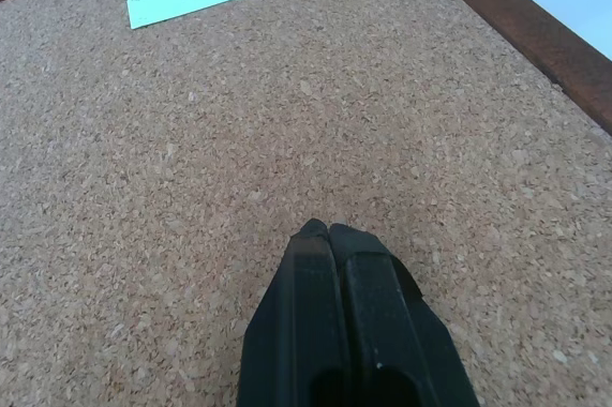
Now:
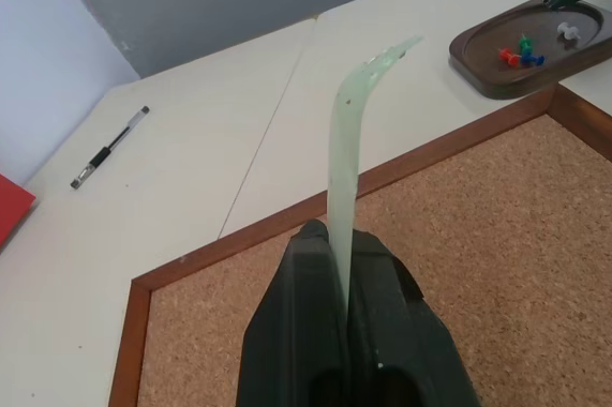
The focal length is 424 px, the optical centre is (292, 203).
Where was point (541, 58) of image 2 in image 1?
out of view
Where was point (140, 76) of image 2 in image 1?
out of view
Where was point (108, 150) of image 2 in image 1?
out of view
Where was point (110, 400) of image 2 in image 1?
out of view
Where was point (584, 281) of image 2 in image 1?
[332, 7]
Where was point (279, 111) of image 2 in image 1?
out of view
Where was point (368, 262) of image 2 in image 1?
on the gripper
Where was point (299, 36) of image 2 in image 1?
out of view
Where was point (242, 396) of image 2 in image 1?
on the gripper
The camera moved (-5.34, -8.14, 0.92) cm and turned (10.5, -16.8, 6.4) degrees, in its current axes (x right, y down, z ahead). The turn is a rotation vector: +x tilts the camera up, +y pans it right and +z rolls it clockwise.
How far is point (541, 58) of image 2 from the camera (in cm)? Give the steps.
In image 1: out of view, so can't triangulate
Depth ≈ 26.1 cm
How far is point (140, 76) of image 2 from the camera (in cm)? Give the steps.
In image 1: out of view, so can't triangulate
Depth ≈ 80.3 cm
